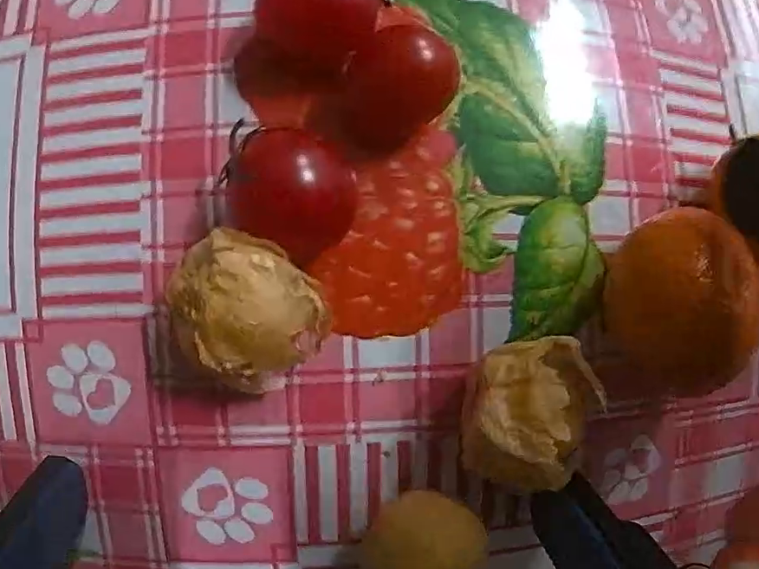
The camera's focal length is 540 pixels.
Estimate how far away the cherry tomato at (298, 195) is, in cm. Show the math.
True size: about 2.4 cm
Opposite edges: (232, 155), (349, 226)
Size in pixels = sqrt((349 - 232)^2 + (226 - 155)^2) = 137 px
Distance from the camera = focal length * true size / size in pixels = 540 * 2.4 / 137 = 9.5 cm
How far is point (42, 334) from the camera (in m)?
0.11
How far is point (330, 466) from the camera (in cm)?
11.0
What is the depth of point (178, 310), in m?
0.09
